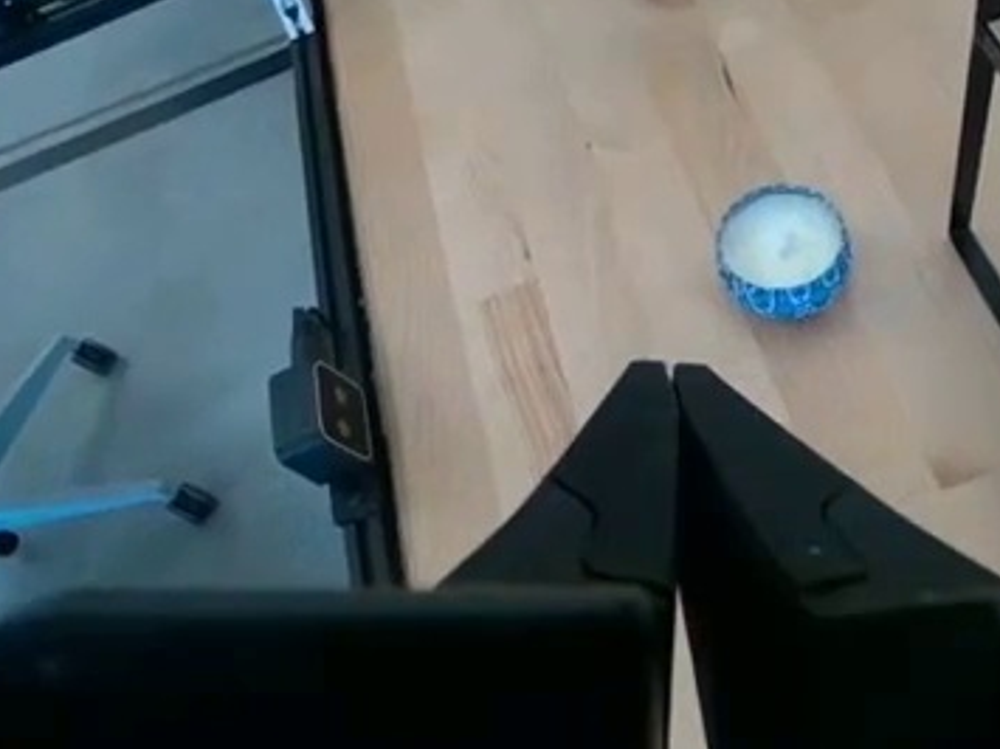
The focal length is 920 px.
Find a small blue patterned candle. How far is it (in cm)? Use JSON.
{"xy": [784, 240], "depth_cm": 43.0}
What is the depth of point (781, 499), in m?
0.07
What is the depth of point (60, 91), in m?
2.09
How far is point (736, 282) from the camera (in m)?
0.42
